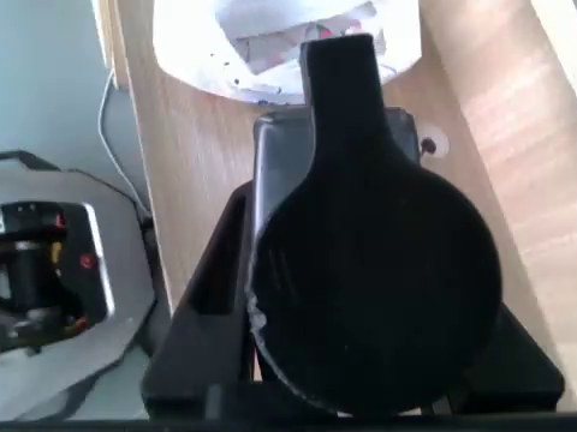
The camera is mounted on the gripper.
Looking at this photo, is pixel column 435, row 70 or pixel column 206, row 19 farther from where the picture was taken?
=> pixel column 435, row 70
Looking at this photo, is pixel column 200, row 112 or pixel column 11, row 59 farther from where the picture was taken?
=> pixel column 11, row 59
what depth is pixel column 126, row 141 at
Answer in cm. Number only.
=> 113.5
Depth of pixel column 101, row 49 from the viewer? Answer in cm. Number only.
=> 118.8
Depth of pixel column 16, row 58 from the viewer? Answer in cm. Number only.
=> 109.6
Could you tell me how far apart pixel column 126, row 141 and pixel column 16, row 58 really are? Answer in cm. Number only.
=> 38.0
